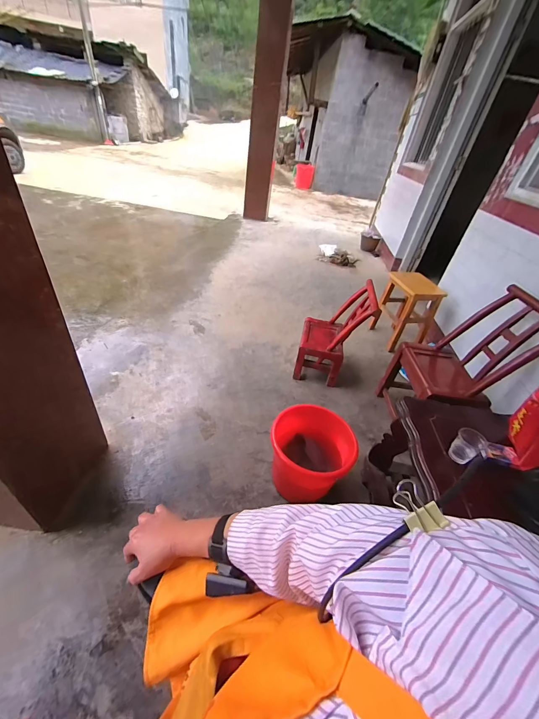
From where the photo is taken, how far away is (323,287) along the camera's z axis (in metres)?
2.499

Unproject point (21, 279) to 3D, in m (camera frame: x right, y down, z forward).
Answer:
(-0.581, -0.187, 0.675)

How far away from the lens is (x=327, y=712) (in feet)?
0.566

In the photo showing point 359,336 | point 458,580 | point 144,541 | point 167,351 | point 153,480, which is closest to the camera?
point 458,580

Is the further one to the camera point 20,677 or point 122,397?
point 122,397

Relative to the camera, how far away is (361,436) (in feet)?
4.513

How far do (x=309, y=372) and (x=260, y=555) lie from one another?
4.275 ft

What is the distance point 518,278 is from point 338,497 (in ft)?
3.899

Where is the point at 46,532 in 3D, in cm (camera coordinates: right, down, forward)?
(-71.8, 55.7, 92.8)

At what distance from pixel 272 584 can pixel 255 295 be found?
86.76 inches

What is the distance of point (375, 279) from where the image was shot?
2.593 metres

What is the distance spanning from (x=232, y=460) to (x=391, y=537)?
3.443 ft

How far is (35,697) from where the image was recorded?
0.682 m

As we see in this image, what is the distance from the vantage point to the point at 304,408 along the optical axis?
1.092m

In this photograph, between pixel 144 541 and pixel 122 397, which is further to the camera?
pixel 122 397

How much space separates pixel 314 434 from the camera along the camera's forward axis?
1.109 meters

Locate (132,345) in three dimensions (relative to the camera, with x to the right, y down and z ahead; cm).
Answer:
(-82.1, -8.7, 173.3)

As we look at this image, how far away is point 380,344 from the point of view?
1.954m

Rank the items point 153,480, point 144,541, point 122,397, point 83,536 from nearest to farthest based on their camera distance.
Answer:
point 144,541, point 83,536, point 153,480, point 122,397

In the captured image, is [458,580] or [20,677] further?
[20,677]

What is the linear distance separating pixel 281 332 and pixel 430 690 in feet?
6.232

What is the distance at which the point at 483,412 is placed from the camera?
1.038 metres

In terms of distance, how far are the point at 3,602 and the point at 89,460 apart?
0.400m
